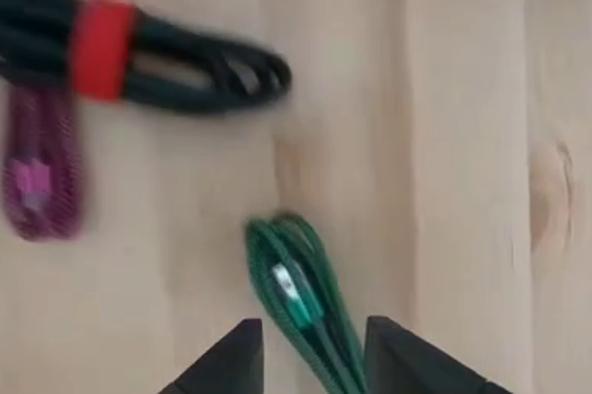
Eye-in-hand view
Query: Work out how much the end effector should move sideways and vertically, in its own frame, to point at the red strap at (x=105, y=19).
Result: The gripper should go 0.061 metres to the left and 0.067 metres up.
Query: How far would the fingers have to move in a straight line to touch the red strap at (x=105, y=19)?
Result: I estimate 0.117 metres.
